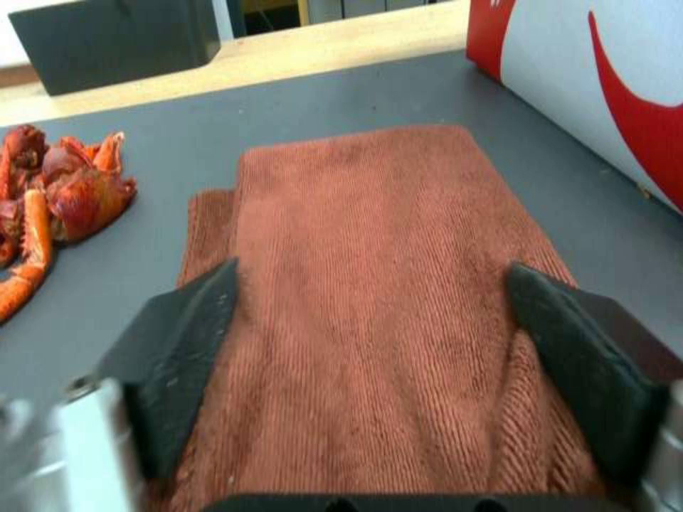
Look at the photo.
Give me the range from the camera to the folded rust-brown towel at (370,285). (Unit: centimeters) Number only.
13.4
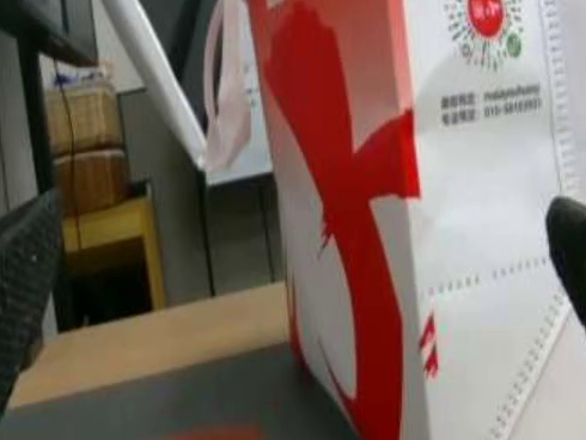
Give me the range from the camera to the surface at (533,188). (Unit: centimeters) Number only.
29.3
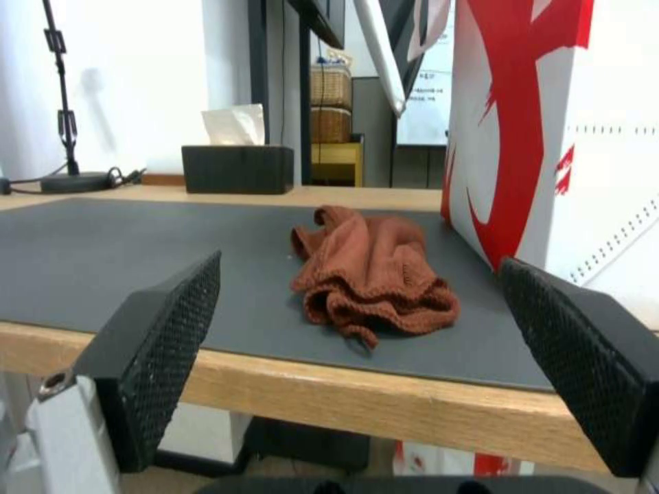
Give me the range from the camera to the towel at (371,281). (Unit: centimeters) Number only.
22.0
